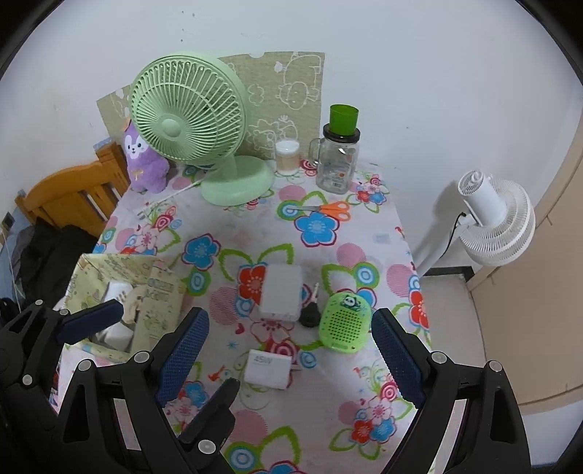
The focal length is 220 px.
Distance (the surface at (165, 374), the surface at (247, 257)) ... 0.324 meters.
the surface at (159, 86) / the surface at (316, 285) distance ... 0.382 meters.
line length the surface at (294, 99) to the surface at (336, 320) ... 0.459 meters.
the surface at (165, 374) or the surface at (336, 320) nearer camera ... The surface at (165, 374).
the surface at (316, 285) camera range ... 0.351 meters.
